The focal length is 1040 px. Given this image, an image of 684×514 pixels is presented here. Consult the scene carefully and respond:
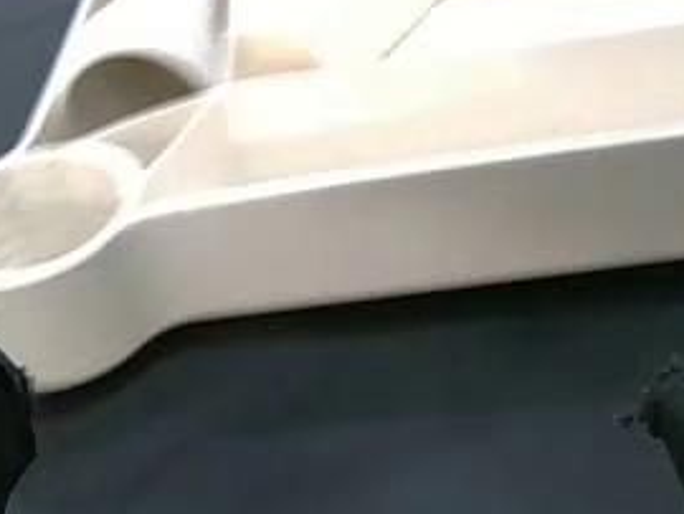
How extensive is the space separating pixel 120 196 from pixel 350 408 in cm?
7.3

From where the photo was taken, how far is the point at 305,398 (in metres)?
0.229

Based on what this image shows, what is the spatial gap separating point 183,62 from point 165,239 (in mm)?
66

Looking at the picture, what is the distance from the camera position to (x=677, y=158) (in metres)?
0.224

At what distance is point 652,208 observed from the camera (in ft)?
0.763

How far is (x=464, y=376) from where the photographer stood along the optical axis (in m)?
0.228

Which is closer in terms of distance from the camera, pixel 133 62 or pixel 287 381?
pixel 287 381

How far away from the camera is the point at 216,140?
0.259 m

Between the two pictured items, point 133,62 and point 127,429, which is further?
point 133,62

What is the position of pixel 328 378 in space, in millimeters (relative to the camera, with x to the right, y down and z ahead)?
(-3, 27, 233)

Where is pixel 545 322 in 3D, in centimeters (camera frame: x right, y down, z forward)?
(4.6, 1.5, 23.7)

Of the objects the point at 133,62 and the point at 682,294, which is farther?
the point at 133,62

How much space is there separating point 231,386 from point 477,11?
6.97 inches

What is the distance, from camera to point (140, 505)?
0.212 m

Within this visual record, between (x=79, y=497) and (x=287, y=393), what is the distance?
0.050m

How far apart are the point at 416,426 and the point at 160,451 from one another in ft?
0.181

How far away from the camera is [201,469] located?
0.217 m

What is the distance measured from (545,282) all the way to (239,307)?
73 millimetres

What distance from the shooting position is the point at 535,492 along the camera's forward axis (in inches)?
7.94

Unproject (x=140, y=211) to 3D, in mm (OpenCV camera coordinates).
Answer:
(-45, -10, 229)

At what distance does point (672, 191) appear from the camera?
230 millimetres
